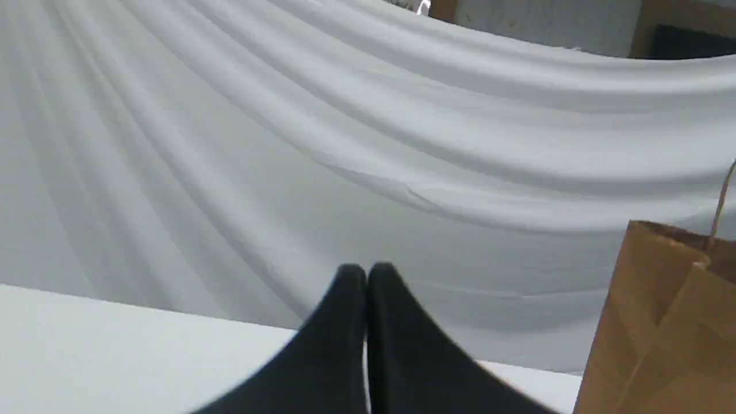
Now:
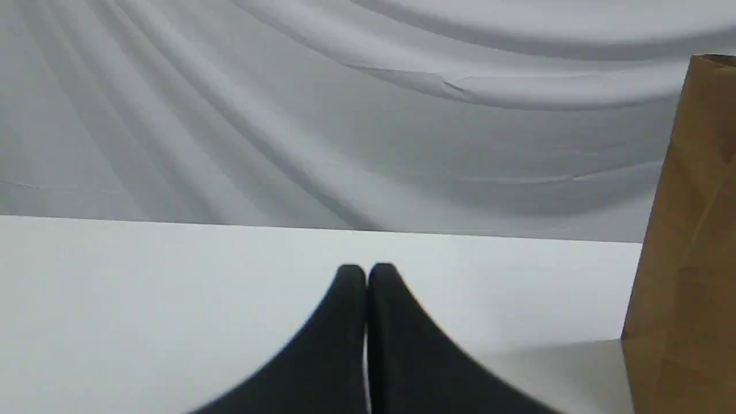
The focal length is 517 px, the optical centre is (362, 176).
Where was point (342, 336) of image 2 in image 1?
on the gripper
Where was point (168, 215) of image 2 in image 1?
[113, 291]
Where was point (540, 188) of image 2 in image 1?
[491, 303]
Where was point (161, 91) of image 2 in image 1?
[132, 165]
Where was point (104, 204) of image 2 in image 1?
[48, 272]
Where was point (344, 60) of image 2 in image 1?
[316, 158]
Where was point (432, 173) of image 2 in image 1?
hidden
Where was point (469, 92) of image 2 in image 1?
[431, 203]
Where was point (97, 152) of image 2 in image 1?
[52, 217]
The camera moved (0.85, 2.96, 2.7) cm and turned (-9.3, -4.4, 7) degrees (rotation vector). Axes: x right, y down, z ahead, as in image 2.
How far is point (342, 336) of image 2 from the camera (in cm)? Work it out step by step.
In image 1: it moves with the camera, so can't triangulate
Depth ≈ 8.3 cm
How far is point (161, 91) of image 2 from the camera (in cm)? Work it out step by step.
In image 1: (132, 165)
Lens distortion: small
Corrected for the turn = (132, 165) rotated by (9.3, 4.4, -7) degrees = (171, 107)
Shift in y = 107 − 91 = 16 px
Pixels from centre = 107 − 176 = -69 px
Depth = (focal length × move down − pixels from centre × move ahead) / shift = (517 × 2.96 − (-69) × 2.7) / 16 = (1530.32 − (-186.3)) / 16 = 1716.62 / 16 = 107.3 cm
